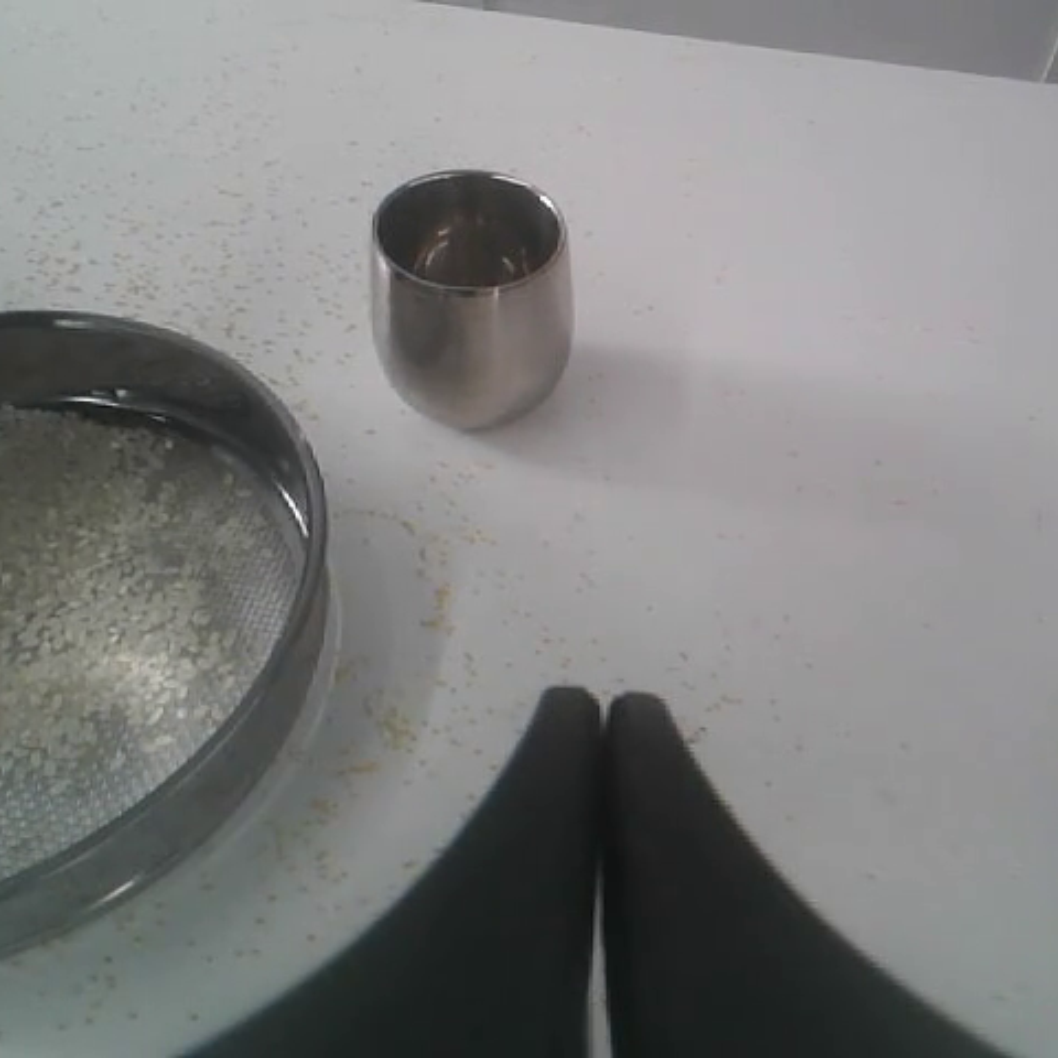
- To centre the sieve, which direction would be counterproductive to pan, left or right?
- Right.
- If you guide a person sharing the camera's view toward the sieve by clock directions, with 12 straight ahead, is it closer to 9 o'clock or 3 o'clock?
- 9 o'clock.
